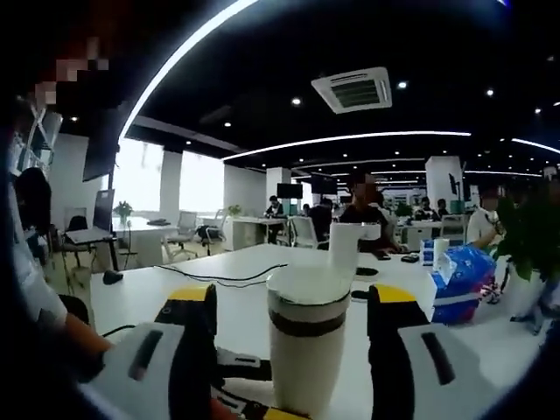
> closest to cam between the surface at (302,326) and the surface at (328,162)?
The nearer one is the surface at (302,326).
> From this vantage point, how far off is the surface at (228,160) in centimetres?
The surface at (228,160) sits about 572 centimetres away.
> Of the surface at (285,167) and the surface at (171,281), which is a longer way from the camera?
the surface at (285,167)
> If you measured from the camera, would the surface at (197,292) or the surface at (156,231) be closer?
That's the surface at (197,292).
> Based on this photo, what's the distance between the surface at (285,167) and the surface at (171,281) in centimetres?
It's about 553 centimetres.
